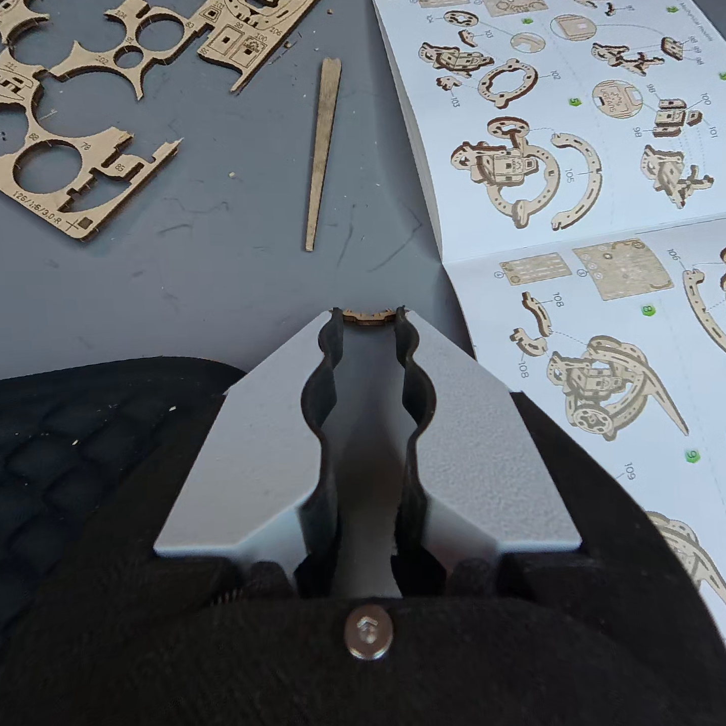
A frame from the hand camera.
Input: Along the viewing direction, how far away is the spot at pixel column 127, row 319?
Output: 15.7 centimetres
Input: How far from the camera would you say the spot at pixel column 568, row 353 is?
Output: 14.0 centimetres
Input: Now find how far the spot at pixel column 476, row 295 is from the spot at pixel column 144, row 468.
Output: 11.7 centimetres
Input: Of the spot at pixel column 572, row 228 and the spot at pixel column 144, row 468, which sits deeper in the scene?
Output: the spot at pixel column 572, row 228
